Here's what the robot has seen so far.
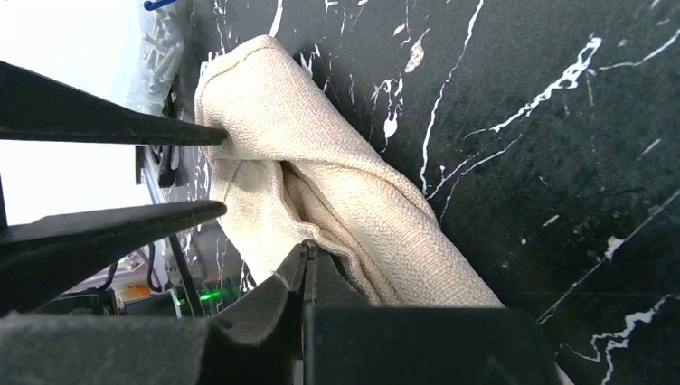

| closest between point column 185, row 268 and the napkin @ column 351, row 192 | napkin @ column 351, row 192 |
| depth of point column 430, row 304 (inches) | 4.0 |
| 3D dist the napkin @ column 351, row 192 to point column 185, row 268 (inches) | 14.0 |
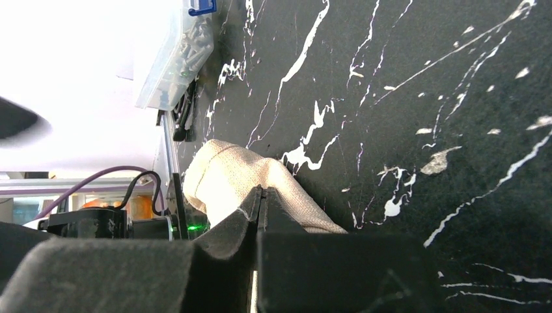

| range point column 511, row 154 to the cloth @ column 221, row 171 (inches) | 5.2 |
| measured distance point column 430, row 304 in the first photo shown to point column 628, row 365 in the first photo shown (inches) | 1.7 |
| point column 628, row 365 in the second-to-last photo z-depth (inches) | 3.0 |
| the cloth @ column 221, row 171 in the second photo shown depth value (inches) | 6.5 |
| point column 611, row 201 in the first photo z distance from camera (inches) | 3.0 |
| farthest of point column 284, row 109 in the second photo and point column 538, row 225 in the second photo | point column 284, row 109 in the second photo |
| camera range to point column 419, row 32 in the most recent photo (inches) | 3.6 |
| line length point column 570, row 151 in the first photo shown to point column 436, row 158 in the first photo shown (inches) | 1.4 |
